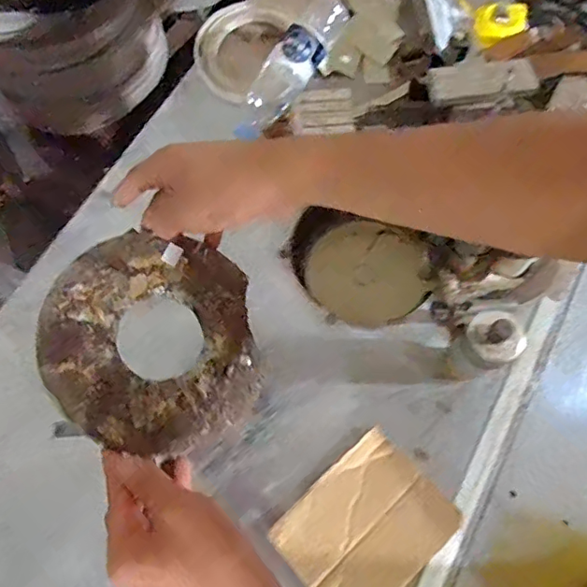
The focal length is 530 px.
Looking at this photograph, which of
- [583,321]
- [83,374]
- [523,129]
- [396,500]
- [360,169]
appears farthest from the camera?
[583,321]

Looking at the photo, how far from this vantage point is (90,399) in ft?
1.359

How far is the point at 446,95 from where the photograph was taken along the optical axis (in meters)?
0.644

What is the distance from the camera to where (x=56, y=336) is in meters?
0.419

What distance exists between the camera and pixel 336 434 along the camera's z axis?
1.994 ft

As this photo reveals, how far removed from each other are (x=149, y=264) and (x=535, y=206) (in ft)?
1.029

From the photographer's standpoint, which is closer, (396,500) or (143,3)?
(396,500)

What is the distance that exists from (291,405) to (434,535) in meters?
0.208

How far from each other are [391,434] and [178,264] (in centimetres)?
31.5

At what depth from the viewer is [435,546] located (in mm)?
559

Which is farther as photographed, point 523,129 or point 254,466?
point 254,466

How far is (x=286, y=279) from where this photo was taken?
67.8 cm

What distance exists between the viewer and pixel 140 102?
167.4 cm

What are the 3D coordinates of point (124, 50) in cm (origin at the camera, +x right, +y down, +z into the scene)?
(-50.4, -72.7, 157.1)

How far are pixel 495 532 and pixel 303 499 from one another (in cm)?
20.9

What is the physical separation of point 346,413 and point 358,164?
34.4 cm

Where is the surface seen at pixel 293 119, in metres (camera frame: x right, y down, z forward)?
(-0.001, -0.227, 0.685)

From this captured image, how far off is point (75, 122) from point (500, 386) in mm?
1440

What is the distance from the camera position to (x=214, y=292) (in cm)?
47.8

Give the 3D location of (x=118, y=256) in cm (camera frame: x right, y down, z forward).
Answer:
(-15.4, -3.3, 46.4)

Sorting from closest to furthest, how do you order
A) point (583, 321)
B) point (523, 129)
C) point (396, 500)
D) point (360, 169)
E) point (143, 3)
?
point (523, 129), point (360, 169), point (396, 500), point (583, 321), point (143, 3)

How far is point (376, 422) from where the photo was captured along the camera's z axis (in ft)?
2.000
